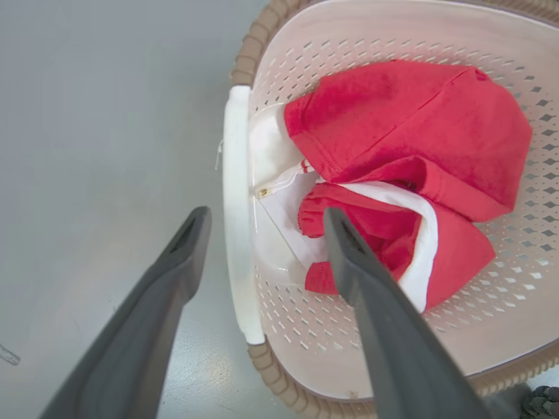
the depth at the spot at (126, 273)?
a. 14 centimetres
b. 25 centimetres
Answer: b
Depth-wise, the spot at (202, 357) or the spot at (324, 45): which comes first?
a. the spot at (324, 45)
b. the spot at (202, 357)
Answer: a
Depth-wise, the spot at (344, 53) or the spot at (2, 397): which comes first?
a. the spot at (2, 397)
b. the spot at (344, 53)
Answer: b
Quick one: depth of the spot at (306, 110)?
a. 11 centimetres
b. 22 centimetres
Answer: b
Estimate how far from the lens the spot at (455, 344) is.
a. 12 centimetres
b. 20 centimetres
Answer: b
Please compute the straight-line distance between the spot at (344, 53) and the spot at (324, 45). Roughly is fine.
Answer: 2 centimetres
